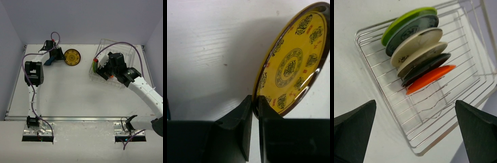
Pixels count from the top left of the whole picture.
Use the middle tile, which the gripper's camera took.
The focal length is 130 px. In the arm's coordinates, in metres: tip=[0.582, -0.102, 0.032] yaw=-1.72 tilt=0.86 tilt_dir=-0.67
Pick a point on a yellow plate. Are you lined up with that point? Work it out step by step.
Yellow plate: at (293, 64)
Going straight down, the gripper lands at: (255, 97)
Gap right in the image ≈ 0.066 m
Gap up in the image ≈ 0.035 m
Image right, in the arm's axes = (cos(yaw), sin(yaw)) = (cos(-1.72), sin(-1.72)) = (-0.149, -0.989)
Image up, in the arm's axes = (-sin(yaw), cos(yaw)) = (0.989, -0.149)
Move = gap right * image right + gap up * image up = 0.066 * (-0.149, -0.989) + 0.035 * (0.989, -0.149) = (0.025, -0.070) m
Goal = tip + move = (0.582, -0.102) + (0.025, -0.070) = (0.607, -0.172) m
Length of the move = sqrt(0.025^2 + (-0.070)^2) = 0.074 m
Lined up (within 0.02 m)? 0.074 >= 0.02, so no
